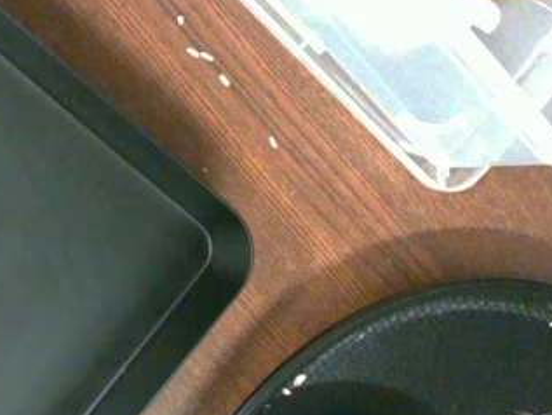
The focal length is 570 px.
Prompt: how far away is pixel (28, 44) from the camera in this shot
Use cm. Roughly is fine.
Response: 24

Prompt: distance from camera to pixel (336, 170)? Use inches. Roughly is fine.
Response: 12

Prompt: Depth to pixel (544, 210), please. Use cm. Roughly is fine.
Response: 35

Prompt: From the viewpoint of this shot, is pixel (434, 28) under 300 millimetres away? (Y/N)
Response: Y

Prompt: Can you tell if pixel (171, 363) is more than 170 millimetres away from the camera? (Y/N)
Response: Y

